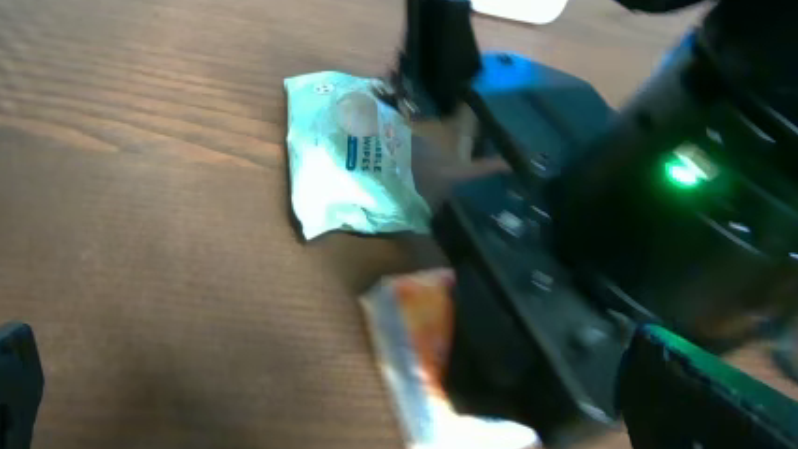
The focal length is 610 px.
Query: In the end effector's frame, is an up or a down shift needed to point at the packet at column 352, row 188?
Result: down
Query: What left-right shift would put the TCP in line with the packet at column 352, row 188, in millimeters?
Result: right by 13 millimeters
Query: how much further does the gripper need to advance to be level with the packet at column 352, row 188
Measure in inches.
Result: 7.4 inches
